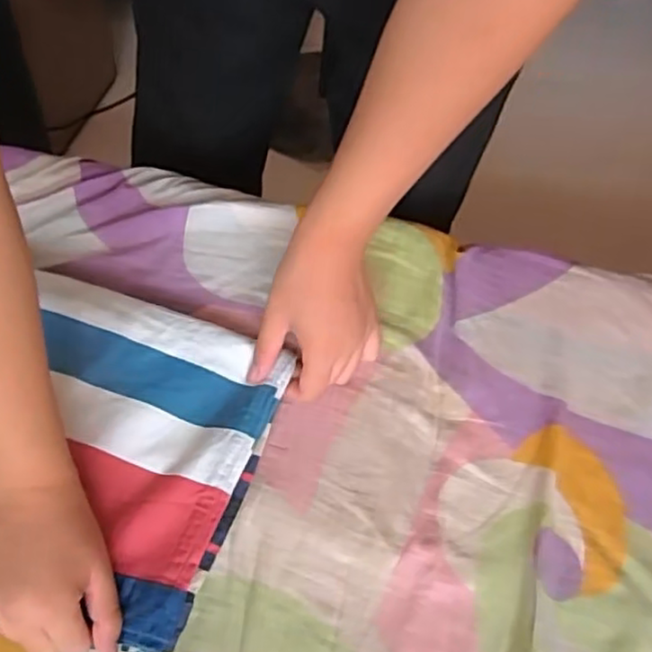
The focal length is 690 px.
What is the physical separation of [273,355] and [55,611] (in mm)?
236

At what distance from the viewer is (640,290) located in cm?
62.4

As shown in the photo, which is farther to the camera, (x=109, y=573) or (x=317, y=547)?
(x=317, y=547)

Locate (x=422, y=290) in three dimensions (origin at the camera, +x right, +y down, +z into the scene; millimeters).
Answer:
(76, -29, 596)

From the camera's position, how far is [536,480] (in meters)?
0.516

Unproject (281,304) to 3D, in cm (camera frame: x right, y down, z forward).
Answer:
(-3.5, -1.5, 50.4)

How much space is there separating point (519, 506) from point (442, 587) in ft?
0.277

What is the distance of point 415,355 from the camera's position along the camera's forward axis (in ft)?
1.858

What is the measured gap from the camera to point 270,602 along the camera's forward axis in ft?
1.503

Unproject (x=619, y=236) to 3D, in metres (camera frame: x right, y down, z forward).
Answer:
(0.705, -0.216, 1.835)

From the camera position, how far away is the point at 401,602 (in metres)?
0.466

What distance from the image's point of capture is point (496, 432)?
536 millimetres

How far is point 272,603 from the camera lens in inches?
18.05

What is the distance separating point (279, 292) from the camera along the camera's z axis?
0.507 m

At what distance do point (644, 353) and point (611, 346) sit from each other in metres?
0.024

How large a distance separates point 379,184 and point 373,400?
0.176m

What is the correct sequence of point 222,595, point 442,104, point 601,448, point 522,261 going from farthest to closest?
point 522,261
point 601,448
point 222,595
point 442,104

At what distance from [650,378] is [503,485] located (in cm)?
15.1

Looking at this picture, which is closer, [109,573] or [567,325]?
[109,573]

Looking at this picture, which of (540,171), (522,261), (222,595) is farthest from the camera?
(540,171)

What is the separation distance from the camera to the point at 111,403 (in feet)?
1.643

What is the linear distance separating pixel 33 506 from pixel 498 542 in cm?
31.6

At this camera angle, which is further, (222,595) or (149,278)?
(149,278)
